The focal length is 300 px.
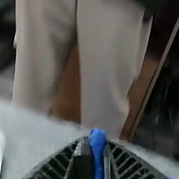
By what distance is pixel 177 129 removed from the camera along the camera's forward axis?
1624 mm

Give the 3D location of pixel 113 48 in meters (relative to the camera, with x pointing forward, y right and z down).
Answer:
(0.793, 0.063, -0.107)

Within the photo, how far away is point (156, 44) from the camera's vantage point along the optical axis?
1132 millimetres

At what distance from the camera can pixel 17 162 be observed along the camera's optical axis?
0.57 metres

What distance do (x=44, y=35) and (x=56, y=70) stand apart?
5.25 inches

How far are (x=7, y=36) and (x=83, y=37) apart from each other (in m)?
1.46

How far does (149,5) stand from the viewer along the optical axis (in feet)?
2.34

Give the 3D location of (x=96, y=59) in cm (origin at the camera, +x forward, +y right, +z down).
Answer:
(82.6, 2.0, -8.2)

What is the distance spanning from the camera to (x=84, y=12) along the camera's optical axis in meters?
0.76

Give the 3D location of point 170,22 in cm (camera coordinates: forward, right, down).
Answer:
(107.6, 28.6, -23.9)

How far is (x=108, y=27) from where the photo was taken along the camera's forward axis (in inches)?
29.86

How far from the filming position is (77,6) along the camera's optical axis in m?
0.77

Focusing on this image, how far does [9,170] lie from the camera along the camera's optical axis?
1.823 ft

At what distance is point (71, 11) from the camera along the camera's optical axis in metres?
0.79
